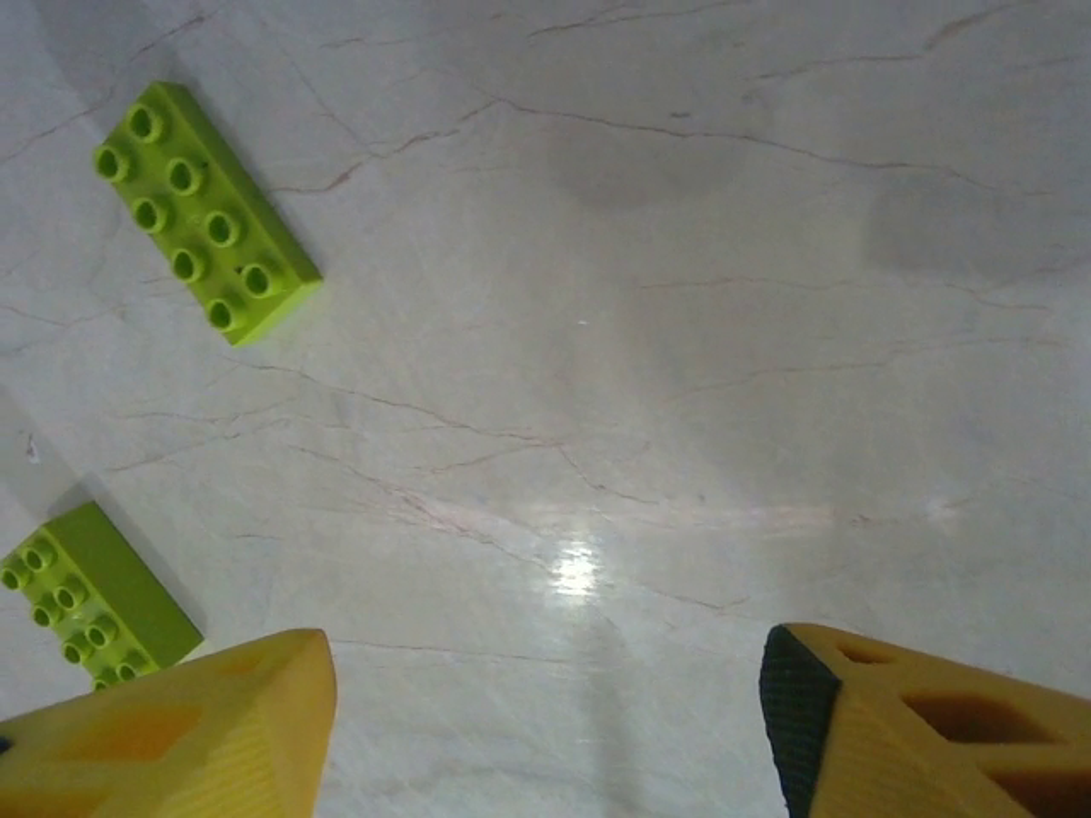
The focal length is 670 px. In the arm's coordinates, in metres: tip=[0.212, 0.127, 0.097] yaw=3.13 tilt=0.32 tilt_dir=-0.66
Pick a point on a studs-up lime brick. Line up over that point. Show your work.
Studs-up lime brick: pixel (173, 169)
Spot straight below the gripper: (630, 458)
Offset right in the image ~ -0.116 m
Offset up in the image ~ 0.075 m
Image right, in the arm's axes = (cos(yaw), sin(yaw)) = (cos(3.13), sin(3.13)) = (-1.000, 0.012)
Image up, in the arm's axes = (-sin(yaw), cos(yaw)) = (-0.012, -1.000)
Move = offset right * image right + offset up * image up = -0.116 * (-1.000, 0.012) + 0.075 * (-0.012, -1.000) = (0.115, -0.076) m
New position = tip + move = (0.212, 0.127) + (0.115, -0.076) = (0.327, 0.051) m
Distance to move = sqrt(0.115**2 + (-0.076)**2) = 0.138 m
Lined up before the move (within 0.02 m)? 0.138 >= 0.02, so no
